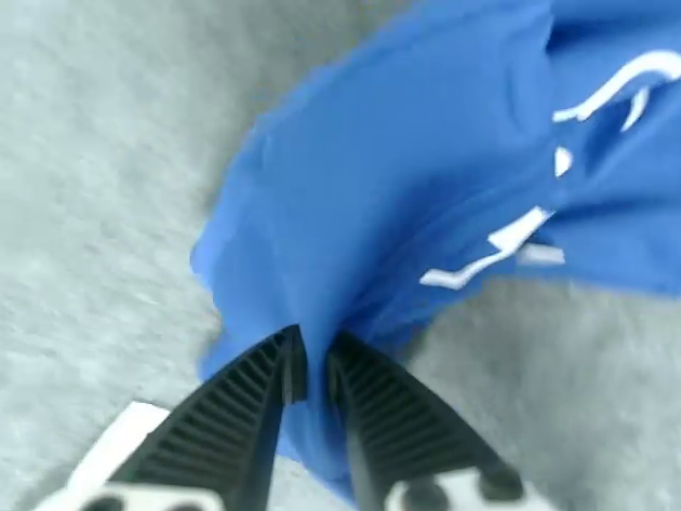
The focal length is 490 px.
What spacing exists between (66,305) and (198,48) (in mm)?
134

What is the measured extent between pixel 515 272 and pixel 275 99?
124 mm

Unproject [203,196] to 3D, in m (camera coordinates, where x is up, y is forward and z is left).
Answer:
(0.026, 0.214, 0.060)

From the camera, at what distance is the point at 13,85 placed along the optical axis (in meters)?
0.209

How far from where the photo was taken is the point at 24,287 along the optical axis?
9.13 inches

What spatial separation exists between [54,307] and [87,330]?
1.8 centimetres

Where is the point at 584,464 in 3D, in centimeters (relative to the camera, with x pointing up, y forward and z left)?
(-10.0, 23.4, -11.7)

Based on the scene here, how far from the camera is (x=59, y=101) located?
0.686ft

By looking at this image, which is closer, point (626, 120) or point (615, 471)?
point (626, 120)

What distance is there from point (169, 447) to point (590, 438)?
213mm

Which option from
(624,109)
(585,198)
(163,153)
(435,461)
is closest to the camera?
(435,461)

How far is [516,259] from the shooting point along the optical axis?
0.201 m

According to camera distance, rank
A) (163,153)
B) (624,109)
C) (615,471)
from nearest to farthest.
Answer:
(624,109) < (163,153) < (615,471)

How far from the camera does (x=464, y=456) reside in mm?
83

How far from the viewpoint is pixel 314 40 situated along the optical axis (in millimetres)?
195

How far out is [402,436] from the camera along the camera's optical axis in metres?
0.091

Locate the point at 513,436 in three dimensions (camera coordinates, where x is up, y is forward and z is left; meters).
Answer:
(-0.086, 0.233, -0.083)

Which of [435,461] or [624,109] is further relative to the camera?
[624,109]

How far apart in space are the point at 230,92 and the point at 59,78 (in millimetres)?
73

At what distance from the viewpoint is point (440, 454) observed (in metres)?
0.085

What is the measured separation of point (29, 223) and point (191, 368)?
100 mm

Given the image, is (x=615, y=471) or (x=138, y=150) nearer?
(x=138, y=150)

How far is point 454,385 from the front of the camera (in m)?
0.228
